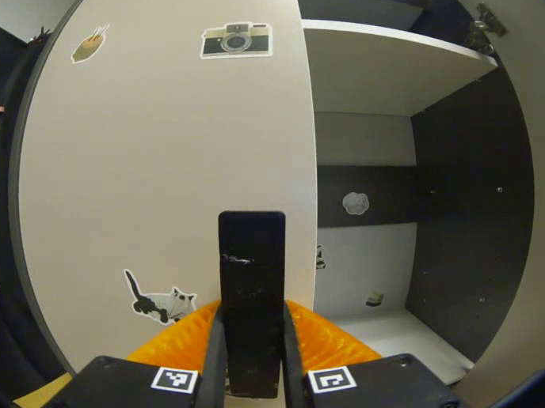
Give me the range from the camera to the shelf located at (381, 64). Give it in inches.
~9 inches.
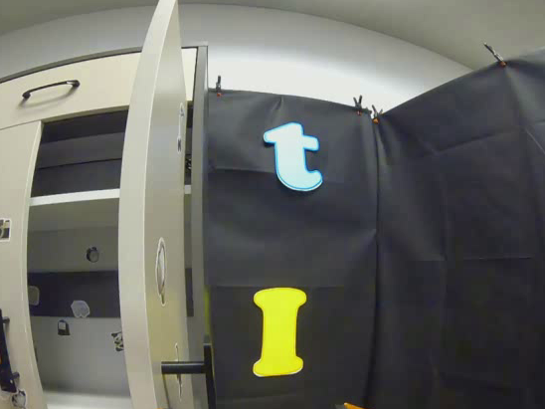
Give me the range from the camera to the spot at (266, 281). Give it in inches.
~34 inches.
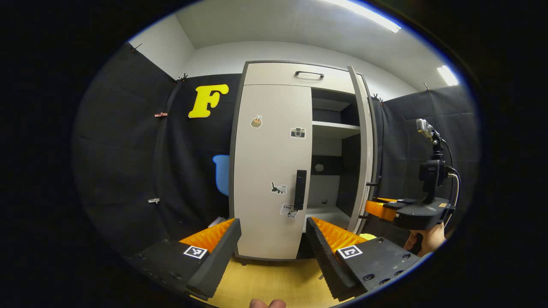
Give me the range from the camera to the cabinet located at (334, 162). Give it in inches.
~28 inches.
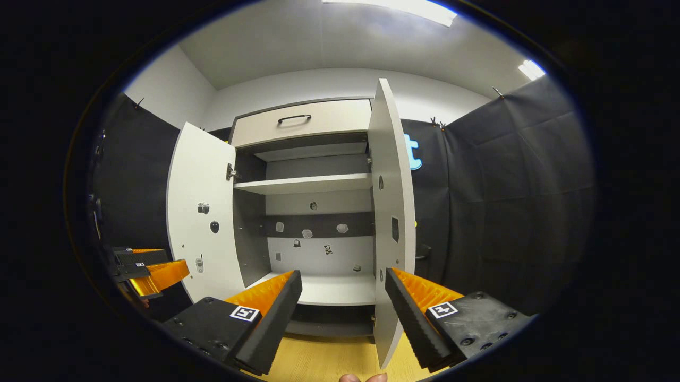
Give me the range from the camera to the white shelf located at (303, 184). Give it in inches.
~20 inches.
